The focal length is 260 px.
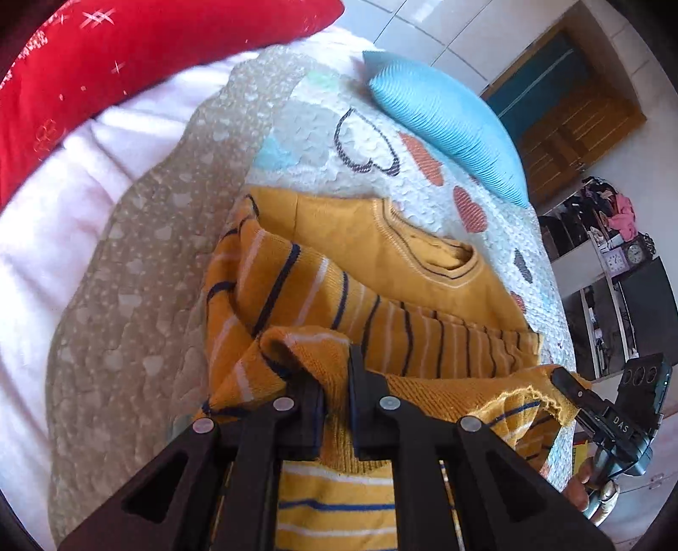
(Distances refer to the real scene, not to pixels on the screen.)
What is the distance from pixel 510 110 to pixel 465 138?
297.9 cm

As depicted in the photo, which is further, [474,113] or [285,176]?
[474,113]

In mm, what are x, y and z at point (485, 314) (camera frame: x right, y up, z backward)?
(178, -46, -279)

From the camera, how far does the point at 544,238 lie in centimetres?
181.5

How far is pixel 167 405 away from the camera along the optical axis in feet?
0.40

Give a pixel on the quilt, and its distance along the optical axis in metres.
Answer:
[140,271], 0.140 metres

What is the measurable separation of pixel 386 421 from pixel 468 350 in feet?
0.60

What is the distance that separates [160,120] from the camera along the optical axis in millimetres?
201

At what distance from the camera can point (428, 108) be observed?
0.35 metres

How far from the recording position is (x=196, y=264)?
0.17 meters

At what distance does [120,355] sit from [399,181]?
355 millimetres

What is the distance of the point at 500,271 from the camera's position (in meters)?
0.38

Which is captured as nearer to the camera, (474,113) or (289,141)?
(289,141)

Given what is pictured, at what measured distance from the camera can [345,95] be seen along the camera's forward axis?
0.37 meters

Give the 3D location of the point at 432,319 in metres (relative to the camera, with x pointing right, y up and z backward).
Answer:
(0.080, -0.037, -0.211)

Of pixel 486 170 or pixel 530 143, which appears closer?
pixel 486 170

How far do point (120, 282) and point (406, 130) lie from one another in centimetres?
46.7

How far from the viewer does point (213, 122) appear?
223mm
